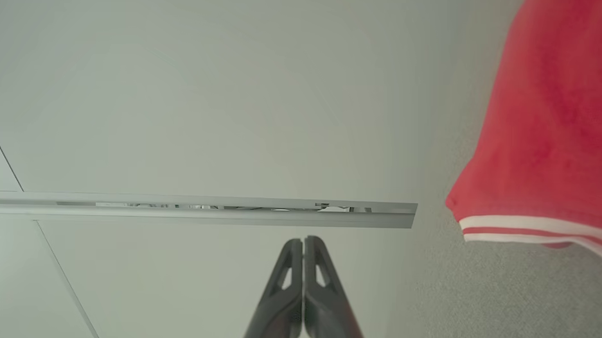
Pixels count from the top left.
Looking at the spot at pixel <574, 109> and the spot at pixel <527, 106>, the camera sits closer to the spot at pixel <574, 109>.
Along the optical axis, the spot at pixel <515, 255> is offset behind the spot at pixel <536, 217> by 7.9cm.
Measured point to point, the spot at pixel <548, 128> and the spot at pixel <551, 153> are 1.1cm apart.
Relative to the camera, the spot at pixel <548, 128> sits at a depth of 13.7cm.
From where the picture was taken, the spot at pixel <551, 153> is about 13.7cm away.
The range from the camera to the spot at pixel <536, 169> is 14.4cm.
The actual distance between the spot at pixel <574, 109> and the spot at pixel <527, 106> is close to 2.3cm.
